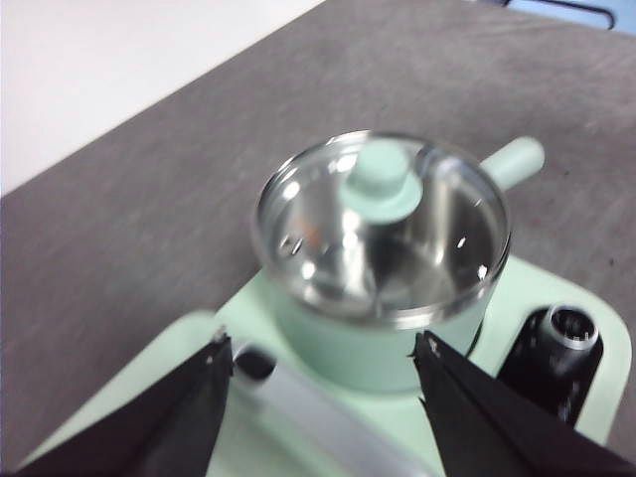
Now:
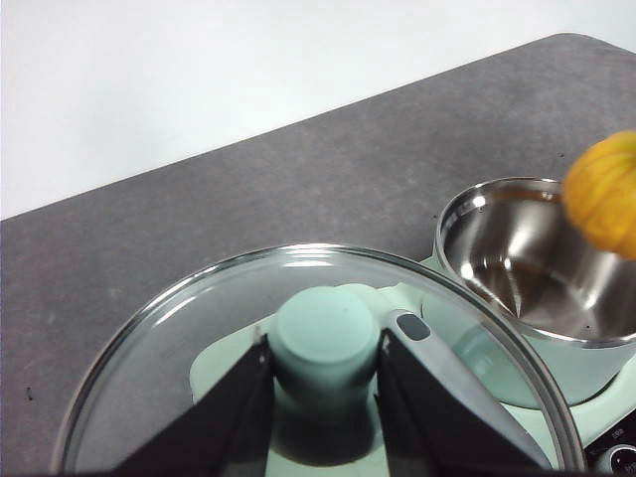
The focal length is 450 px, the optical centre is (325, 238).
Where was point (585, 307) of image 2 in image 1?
[436, 262]
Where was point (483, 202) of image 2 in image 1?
[303, 185]
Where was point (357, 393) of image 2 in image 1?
moved
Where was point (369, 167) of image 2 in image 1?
[192, 170]
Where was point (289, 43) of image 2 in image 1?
[49, 50]
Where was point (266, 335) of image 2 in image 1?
moved
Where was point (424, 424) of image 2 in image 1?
on the gripper
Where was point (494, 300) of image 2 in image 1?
[348, 285]
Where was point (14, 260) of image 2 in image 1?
out of view
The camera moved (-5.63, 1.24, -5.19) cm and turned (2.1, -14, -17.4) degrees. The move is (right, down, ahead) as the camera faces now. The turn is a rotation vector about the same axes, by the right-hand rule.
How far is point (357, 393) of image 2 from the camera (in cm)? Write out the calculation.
Match in image 1: it moved, so can't triangulate
Estimated depth ≈ 11.3 cm
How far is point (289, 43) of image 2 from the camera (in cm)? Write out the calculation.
Match in image 1: (49, 50)
Lens distortion: small
Without the rotation = (49, 50) rotated by (-2.1, 14, 17.4) degrees = (241, 35)
Disparity in x = 241 − 289 = -48 px
Pixels from centre = 241 − 325 = -84 px
Depth = (focal length × move right − pixels from centre × move ahead) ÷ disparity = (450 × (-5.63) − (-84) × (-5.19)) ÷ (-48) = (-2533.5 − 435.96) ÷ (-48) = -2969.46 ÷ (-48) = 61.9 cm
